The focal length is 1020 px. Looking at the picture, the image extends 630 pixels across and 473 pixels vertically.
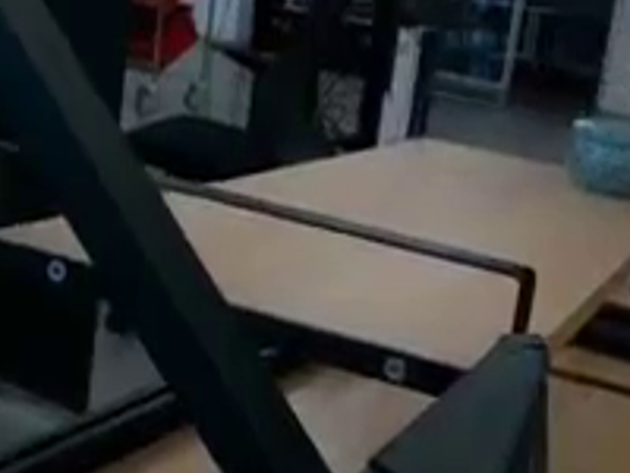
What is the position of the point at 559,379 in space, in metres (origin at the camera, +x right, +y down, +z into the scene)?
(0.167, 0.099, 0.686)

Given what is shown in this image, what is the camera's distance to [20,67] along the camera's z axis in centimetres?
26.9

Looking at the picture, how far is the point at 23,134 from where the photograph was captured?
27.2cm

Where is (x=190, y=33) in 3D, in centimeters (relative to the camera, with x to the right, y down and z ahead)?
(-40.6, -69.8, 363.1)

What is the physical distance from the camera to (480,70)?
399.1 cm

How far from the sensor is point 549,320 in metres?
0.356

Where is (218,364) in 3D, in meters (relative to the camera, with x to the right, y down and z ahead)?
(-0.022, 0.031, 0.257)

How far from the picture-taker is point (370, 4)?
3077 millimetres

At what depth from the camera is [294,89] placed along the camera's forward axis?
2859 mm

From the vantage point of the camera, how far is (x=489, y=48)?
3.964 metres

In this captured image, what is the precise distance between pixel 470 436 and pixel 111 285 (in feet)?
0.645

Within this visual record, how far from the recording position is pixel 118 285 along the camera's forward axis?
0.870 feet

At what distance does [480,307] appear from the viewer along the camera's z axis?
34.7cm
